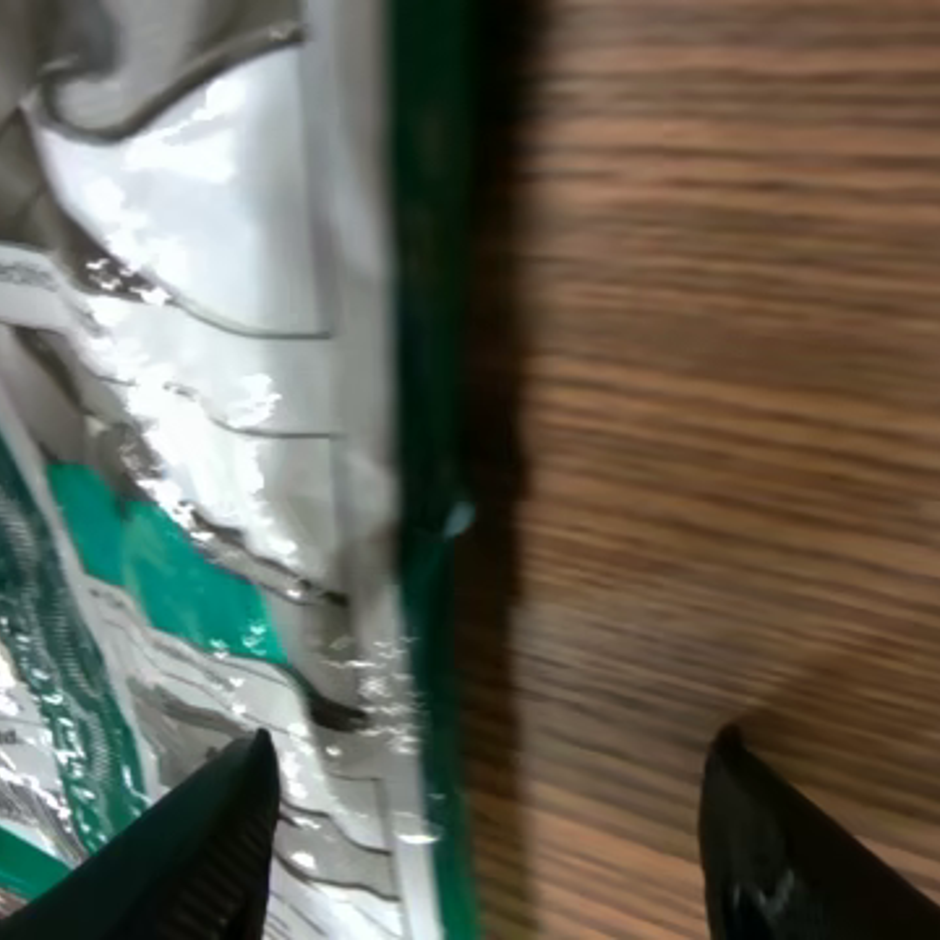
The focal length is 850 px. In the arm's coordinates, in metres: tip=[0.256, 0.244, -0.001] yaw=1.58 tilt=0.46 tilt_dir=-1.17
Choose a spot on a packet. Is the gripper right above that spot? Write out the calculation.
Packet: at (63, 231)
Going straight down, the gripper lands at: (528, 700)
Offset right in the image ~ -0.040 m
Offset up in the image ~ 0.057 m
Image right, in the arm's axes = (cos(yaw), sin(yaw)) = (cos(1.58), sin(1.58)) = (-0.009, 1.000)
Image up, in the arm's axes = (-sin(yaw), cos(yaw)) = (-1.000, -0.009)
Move = offset right * image right + offset up * image up = -0.040 * (-0.009, 1.000) + 0.057 * (-1.000, -0.009) = (-0.057, -0.041) m
New position = tip + move = (0.256, 0.244) + (-0.057, -0.041) = (0.199, 0.203) m
Length of the move = sqrt((-0.057)**2 + (-0.041)**2) = 0.070 m
Lined up (within 0.02 m)? 0.070 >= 0.02, so no
